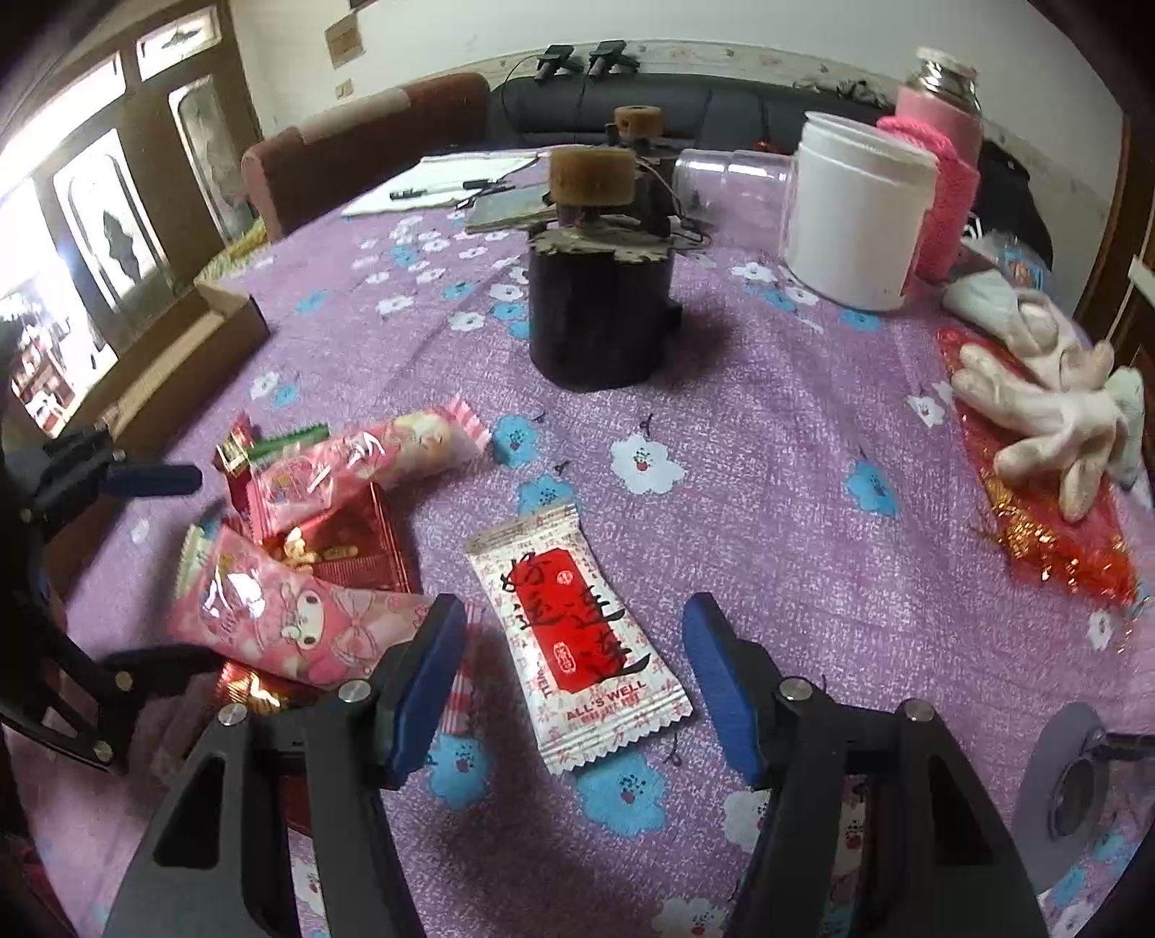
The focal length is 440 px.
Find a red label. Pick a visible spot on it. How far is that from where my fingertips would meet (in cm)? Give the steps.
Where the fingertips would meet: at (578, 607), depth ≈ 12.9 cm
Red label: at (567, 617), depth ≈ 11.6 cm
Ahead = object depth − fingertip depth = 11.6 − 12.9 = -1.3 cm
Right of the fingertips ≈ -0.3 cm
Down from the fingertips ≈ -0.1 cm
Total distance = √(ahead² + right² + down²) = √((-1.3)² + (-0.3)² + (-0.1)²) = 1.3 cm
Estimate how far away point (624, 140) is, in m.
0.250
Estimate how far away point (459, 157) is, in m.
0.465
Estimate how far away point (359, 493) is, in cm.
13.8
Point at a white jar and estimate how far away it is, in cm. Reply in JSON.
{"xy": [864, 187], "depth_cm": 14.9}
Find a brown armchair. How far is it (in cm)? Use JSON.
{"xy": [318, 164], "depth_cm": 91.8}
